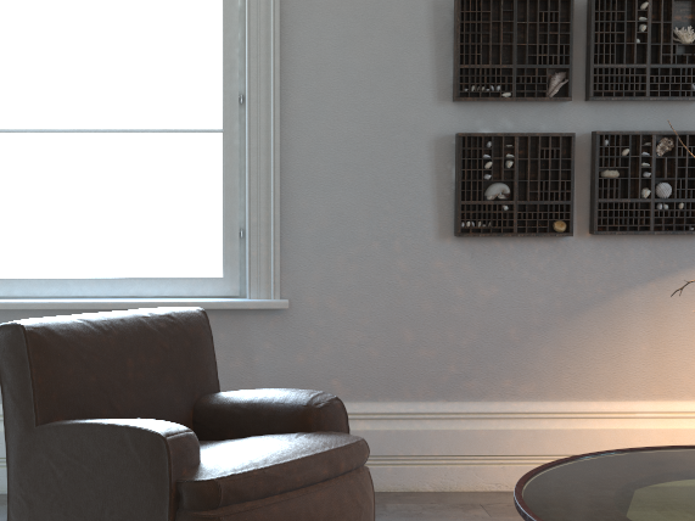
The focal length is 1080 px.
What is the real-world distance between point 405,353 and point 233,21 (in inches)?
59.9

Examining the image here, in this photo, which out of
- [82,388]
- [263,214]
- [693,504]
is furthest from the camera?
[263,214]

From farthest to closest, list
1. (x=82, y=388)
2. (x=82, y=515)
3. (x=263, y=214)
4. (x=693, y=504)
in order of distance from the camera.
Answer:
(x=263, y=214) → (x=82, y=388) → (x=82, y=515) → (x=693, y=504)

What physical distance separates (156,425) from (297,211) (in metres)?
1.69

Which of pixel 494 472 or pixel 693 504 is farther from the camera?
pixel 494 472

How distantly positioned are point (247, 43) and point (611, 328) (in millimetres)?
1874

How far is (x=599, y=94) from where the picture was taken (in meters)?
4.45

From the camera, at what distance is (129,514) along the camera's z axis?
2.82 m

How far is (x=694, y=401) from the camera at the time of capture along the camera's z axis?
455 centimetres

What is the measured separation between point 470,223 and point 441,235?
0.13 meters

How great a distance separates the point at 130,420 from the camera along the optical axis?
290cm

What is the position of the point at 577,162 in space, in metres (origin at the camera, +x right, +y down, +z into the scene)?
(0.93, -0.40, 4.47)

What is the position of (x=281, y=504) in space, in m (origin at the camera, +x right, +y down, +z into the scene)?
(-0.17, 0.64, 2.85)

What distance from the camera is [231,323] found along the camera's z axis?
435cm

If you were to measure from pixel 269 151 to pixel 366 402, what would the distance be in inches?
42.9

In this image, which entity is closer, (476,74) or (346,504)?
(346,504)

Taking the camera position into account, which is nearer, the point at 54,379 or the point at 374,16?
the point at 54,379

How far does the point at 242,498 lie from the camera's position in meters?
2.77

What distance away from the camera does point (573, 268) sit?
4.48 m

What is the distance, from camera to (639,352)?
452 cm

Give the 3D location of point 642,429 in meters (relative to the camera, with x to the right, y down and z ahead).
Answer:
(1.18, 0.68, 4.49)

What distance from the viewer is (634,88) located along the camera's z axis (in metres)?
4.42

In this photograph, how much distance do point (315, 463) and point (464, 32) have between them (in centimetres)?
207
